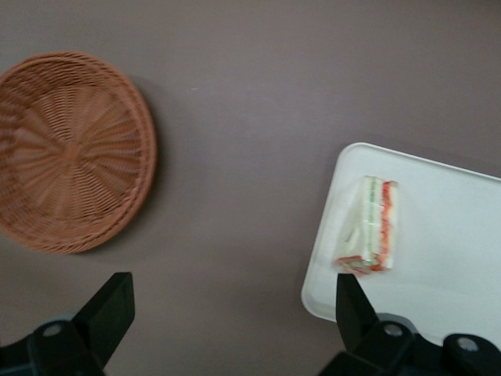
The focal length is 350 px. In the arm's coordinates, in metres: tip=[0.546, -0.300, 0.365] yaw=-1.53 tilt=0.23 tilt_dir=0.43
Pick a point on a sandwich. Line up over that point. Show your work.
Sandwich: at (373, 227)
Where the gripper would land: (275, 212)
Gap right in the image ≈ 0.130 m
Gap up in the image ≈ -0.015 m
Image right, in the arm's axes = (cos(yaw), sin(yaw)) = (cos(-1.53), sin(-1.53)) = (0.041, -0.999)
Image up, in the arm's axes = (-sin(yaw), cos(yaw)) = (0.999, 0.041)
Move = gap right × image right + gap up × image up = 0.130 × (0.041, -0.999) + (-0.015) × (0.999, 0.041) = (-0.010, -0.130) m
New position = tip + move = (0.546, -0.300) + (-0.010, -0.130) = (0.536, -0.430) m
Distance to move = √((-0.010)² + (-0.130)²) = 0.130 m
Lined up to begin with (within 0.02 m)? 0.130 ≥ 0.02, so no
